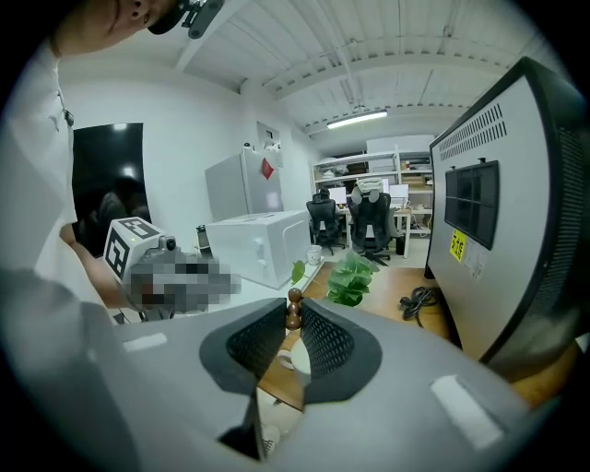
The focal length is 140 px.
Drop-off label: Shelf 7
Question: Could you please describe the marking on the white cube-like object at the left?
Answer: It has a black-and-white square marker pattern, like a printed tracking tag.

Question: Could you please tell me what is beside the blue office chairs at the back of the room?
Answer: The office chairs at the back are actually black, and they are beside desks with screens.

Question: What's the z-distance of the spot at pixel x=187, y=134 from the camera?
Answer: about 0.96 metres

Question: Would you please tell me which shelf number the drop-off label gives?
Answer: The drop-off label gives shelf number 7.

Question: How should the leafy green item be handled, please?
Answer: Gently, without crushing the leaves.

